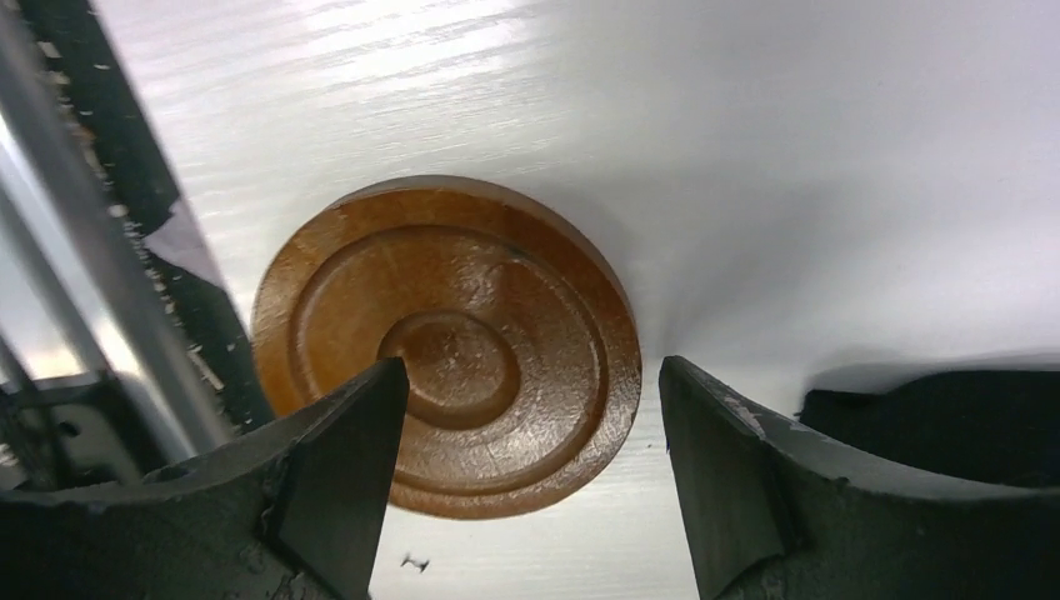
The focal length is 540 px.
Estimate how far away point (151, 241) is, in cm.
16.8
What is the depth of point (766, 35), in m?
0.116
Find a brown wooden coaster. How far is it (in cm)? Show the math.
Pixel: (450, 344)
Endpoints: (304, 226), (607, 460)
Size in pixels = √((607 − 304)² + (460 − 226)²) = 383 px
True size ≈ 10.8 cm
Distance = focal length × true size ÷ size in pixels = 540 × 10.8 ÷ 383 = 15.2 cm
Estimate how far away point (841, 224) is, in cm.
13.3
